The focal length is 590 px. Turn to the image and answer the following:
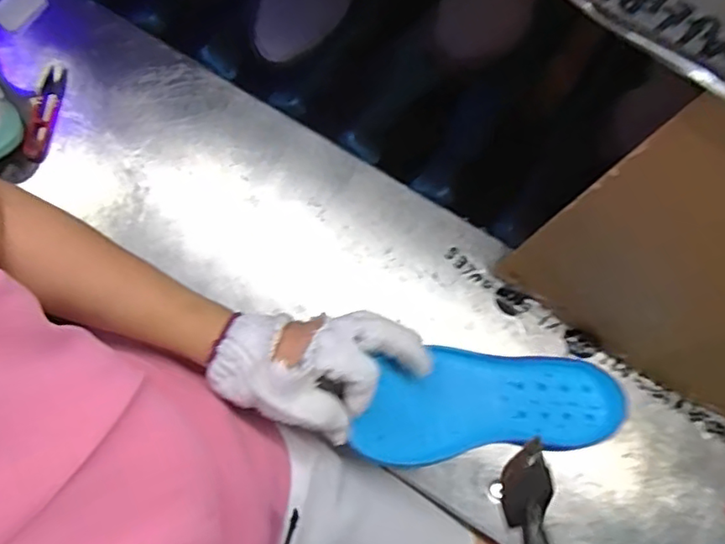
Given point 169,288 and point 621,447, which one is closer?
point 169,288

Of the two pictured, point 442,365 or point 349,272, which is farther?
point 349,272

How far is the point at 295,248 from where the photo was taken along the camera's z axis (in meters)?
0.565

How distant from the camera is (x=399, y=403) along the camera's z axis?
47.5 cm

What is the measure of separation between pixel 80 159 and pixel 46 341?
359 mm

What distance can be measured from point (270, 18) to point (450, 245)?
0.956 feet

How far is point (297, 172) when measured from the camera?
22.79 inches

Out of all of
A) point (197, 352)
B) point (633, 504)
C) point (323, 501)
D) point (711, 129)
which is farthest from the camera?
point (633, 504)

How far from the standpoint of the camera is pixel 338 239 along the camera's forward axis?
1.863 feet

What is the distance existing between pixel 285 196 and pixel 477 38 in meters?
0.239

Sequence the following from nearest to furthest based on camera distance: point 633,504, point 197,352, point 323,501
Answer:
point 197,352 → point 323,501 → point 633,504

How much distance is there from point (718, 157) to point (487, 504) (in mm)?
347

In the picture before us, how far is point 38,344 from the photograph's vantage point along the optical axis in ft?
0.868

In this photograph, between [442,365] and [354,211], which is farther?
[354,211]

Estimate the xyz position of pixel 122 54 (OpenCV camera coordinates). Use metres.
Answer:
(-0.251, -0.226, 0.597)

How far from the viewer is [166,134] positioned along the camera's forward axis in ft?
1.904

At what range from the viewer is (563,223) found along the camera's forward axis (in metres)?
0.433

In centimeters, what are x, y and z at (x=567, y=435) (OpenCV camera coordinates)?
(17.5, 14.0, 51.5)

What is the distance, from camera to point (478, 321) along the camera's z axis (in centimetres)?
55.7

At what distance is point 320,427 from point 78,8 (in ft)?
1.679

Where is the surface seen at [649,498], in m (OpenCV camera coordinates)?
(0.250, 0.198, 0.530)

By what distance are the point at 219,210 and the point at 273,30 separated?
0.633 ft

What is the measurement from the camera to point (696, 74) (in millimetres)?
260
